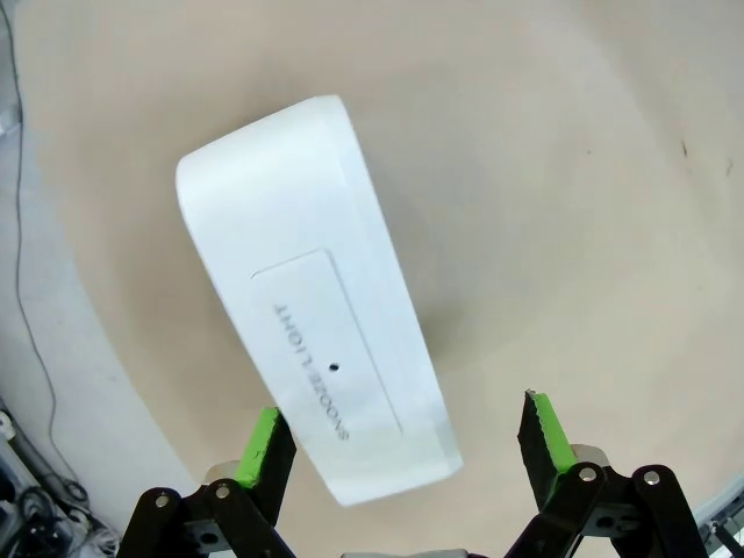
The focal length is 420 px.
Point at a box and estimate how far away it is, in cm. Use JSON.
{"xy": [297, 257], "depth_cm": 10.4}
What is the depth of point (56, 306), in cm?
100.2
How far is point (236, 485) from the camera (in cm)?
9.4
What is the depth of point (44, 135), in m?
0.139
